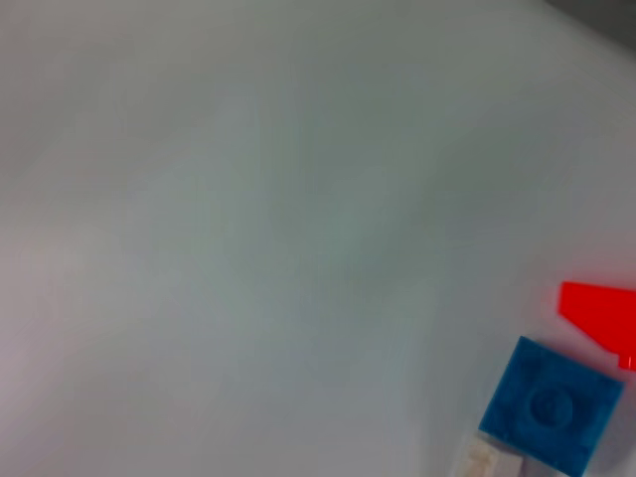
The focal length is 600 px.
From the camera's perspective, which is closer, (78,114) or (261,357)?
(261,357)

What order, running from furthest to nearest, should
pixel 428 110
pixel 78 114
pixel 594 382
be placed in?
pixel 78 114
pixel 428 110
pixel 594 382

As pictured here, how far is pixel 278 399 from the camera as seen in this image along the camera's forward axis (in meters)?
0.218

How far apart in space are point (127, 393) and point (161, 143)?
10.1 centimetres

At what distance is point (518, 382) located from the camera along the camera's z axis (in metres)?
0.189

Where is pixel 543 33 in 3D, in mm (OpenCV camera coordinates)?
(75, -72, 209)

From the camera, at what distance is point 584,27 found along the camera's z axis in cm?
20.3

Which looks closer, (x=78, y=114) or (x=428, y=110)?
(x=428, y=110)

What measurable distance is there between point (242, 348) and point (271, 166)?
0.070 meters

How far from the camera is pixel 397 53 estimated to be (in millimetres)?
225

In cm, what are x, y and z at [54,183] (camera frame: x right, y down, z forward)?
(-11.7, -2.5, 26.3)

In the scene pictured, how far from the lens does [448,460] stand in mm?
198

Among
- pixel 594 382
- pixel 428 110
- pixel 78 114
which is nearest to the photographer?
pixel 594 382

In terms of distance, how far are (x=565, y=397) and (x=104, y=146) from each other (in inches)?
7.96

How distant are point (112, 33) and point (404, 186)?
0.490 feet

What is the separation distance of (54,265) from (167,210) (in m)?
0.056

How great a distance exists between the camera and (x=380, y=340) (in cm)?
21.0

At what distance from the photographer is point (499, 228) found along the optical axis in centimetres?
20.4

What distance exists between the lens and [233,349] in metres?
0.226

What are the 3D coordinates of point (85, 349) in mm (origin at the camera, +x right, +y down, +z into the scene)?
(-96, 43, 245)

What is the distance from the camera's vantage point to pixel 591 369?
0.601ft

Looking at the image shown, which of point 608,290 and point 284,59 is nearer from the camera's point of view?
point 608,290

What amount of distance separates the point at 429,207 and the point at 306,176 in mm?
48
